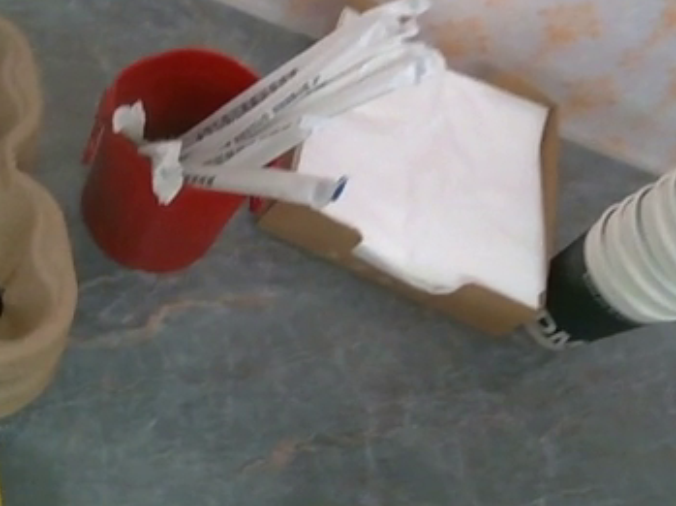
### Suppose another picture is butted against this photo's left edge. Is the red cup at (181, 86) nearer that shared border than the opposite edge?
Yes

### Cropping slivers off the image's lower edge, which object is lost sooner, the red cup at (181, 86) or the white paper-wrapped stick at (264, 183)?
The white paper-wrapped stick

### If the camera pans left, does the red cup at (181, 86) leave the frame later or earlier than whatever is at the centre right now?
Later

